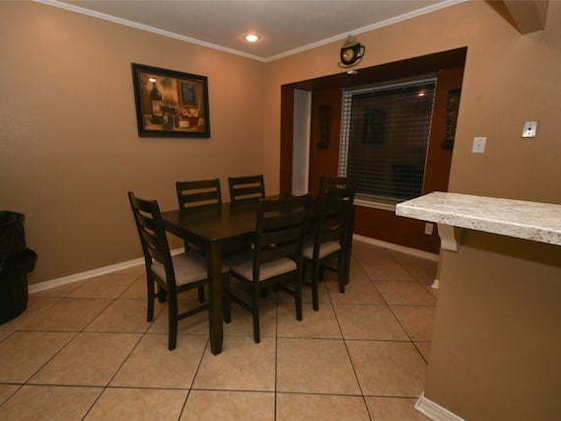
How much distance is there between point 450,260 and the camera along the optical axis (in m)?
1.22

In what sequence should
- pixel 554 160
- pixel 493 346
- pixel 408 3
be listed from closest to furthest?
1. pixel 493 346
2. pixel 554 160
3. pixel 408 3

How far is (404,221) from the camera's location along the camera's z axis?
3.43 m

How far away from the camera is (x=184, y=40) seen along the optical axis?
2843mm

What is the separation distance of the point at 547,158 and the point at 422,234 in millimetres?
1543

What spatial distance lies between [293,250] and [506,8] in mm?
1974

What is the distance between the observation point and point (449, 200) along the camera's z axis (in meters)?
1.12

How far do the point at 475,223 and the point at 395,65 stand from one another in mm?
2274

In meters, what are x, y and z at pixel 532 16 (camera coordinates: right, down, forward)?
(1.45, -1.12, 1.67)

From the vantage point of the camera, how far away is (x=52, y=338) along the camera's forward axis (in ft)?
5.79

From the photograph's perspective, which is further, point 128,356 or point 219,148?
point 219,148

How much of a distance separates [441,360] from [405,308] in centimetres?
101

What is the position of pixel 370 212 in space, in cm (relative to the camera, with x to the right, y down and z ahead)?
(119, 2, 376)

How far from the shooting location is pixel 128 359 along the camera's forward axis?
1632 mm

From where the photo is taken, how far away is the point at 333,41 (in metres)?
2.87

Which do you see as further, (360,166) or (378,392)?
(360,166)

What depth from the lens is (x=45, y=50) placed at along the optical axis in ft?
6.91

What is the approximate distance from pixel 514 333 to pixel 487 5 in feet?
7.11

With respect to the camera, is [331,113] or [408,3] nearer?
[408,3]

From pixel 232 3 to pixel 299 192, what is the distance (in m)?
2.58

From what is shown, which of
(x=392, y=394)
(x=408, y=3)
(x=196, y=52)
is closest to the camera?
(x=392, y=394)

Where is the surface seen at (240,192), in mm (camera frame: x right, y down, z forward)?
(-401, -175, 2684)

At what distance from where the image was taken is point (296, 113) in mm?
3925
